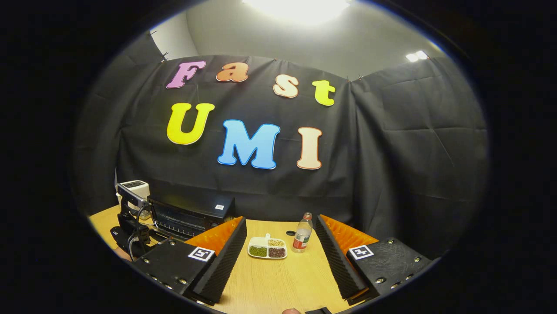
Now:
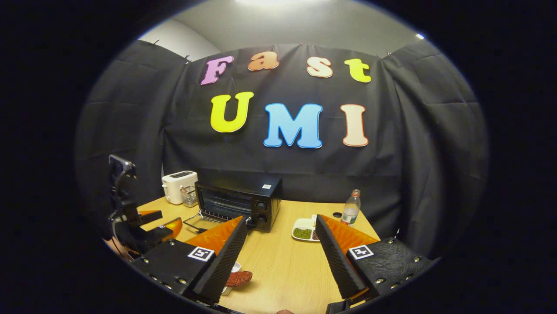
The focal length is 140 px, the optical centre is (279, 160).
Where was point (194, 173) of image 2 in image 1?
[146, 184]
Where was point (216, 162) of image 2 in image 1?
[168, 174]
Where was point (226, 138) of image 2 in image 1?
[181, 149]
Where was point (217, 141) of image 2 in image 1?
[171, 152]
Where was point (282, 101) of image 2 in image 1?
[241, 118]
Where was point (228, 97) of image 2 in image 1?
[188, 106]
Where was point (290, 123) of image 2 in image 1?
[246, 142]
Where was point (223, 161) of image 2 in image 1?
[175, 174]
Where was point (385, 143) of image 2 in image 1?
[338, 166]
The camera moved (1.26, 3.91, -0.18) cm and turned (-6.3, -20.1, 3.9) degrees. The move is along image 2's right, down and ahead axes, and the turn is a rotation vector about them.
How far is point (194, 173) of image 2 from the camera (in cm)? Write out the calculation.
Match in image 1: (146, 184)
Lens distortion: too large to triangulate
Depth by eye: about 71.9 cm
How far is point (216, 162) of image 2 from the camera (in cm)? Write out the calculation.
Match in image 1: (168, 174)
Lens distortion: too large to triangulate
Depth by eye: about 88.0 cm
